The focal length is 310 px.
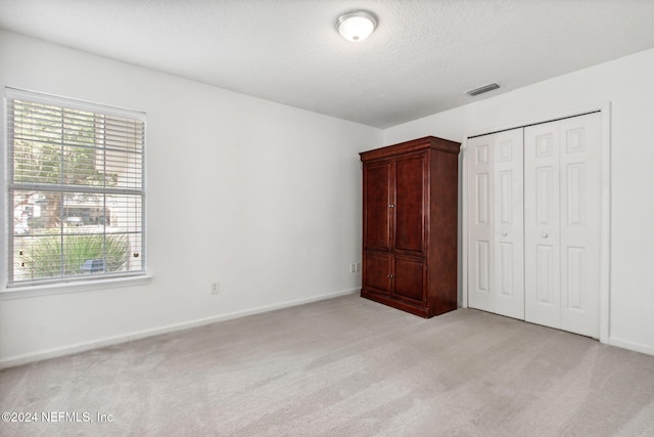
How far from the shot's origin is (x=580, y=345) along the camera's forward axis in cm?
276

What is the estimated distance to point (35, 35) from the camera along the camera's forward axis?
244 centimetres

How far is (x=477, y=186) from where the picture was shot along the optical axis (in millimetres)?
3793

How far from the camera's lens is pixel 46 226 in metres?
2.56

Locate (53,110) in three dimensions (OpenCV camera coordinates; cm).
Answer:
(-227, -90, 259)

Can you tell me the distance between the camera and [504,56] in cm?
271

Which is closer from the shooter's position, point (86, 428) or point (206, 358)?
point (86, 428)

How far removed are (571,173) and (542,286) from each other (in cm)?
117

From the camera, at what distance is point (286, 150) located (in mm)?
3949

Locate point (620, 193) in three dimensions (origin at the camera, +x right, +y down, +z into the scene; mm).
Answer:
(2581, -215, 2740)

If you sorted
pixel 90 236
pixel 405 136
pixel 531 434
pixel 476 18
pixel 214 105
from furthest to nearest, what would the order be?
pixel 405 136, pixel 214 105, pixel 90 236, pixel 476 18, pixel 531 434

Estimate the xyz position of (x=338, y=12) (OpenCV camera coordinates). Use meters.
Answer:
(0.08, -1.40, 2.13)

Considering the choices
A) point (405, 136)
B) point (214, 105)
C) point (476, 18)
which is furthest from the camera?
point (405, 136)

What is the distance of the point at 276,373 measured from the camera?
2309mm

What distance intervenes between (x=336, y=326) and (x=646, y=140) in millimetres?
3191

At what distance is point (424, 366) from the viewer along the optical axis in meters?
2.39

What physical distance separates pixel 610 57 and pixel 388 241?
2748mm

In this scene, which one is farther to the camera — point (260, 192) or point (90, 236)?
point (260, 192)

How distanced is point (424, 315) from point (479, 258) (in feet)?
3.32

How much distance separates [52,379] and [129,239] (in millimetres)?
1188

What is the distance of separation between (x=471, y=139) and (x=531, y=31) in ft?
5.21

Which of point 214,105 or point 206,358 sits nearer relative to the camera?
point 206,358

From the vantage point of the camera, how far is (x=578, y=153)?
299 centimetres
